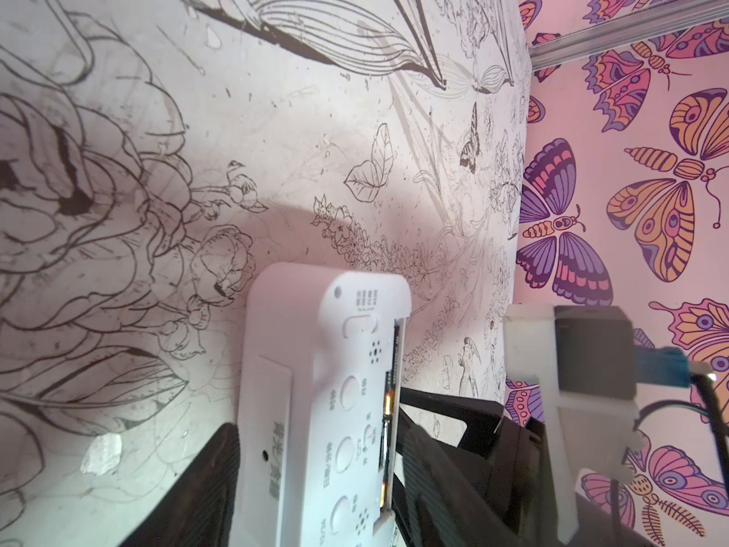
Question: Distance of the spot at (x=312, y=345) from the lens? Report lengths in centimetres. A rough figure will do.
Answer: 10

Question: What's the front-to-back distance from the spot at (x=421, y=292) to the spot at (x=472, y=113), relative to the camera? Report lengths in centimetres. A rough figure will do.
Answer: 9

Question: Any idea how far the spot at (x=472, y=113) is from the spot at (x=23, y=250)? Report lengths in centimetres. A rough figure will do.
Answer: 42

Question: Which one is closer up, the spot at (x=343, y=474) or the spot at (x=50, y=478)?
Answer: spot at (x=50, y=478)

